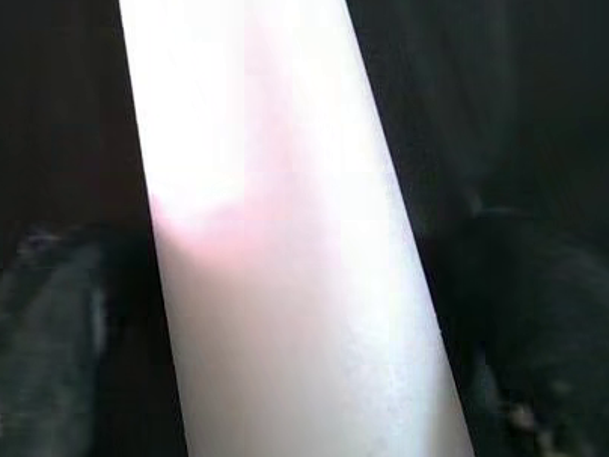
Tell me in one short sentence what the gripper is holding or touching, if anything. A smooth whitish object fills the middle of the view, but it isn't clear whether the gripper is touching it.
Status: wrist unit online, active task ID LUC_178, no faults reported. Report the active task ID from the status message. LUC_178
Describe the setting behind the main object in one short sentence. The background is very dark and blurry, so the setting can't be made out.
How far is the spot located at [275, 213] from where the picture was taken? [meters] Just the number. 0.079
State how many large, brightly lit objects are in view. Just one
